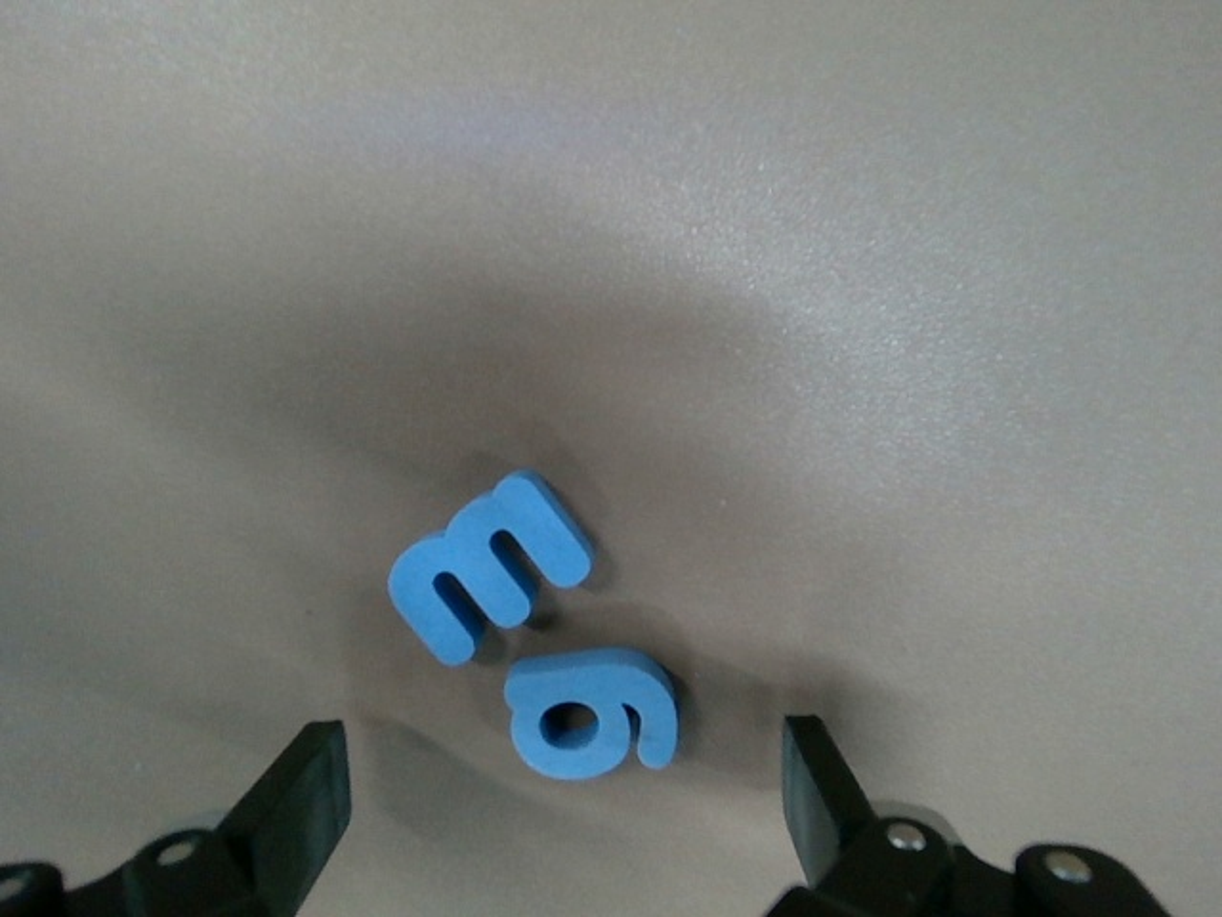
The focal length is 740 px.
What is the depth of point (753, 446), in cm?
14.0
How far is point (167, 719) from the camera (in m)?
0.158
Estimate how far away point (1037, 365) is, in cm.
13.4
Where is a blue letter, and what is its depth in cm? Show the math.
Position in the image: (613, 682)
Edge pixels: (512, 724), (675, 702)
Apparent size = √((675 − 512)² + (724 − 702)²) = 164 px
Actual size ≈ 3.2 cm
Distance = focal length × actual size / apparent size = 740 × 3.2 / 164 = 14.4 cm
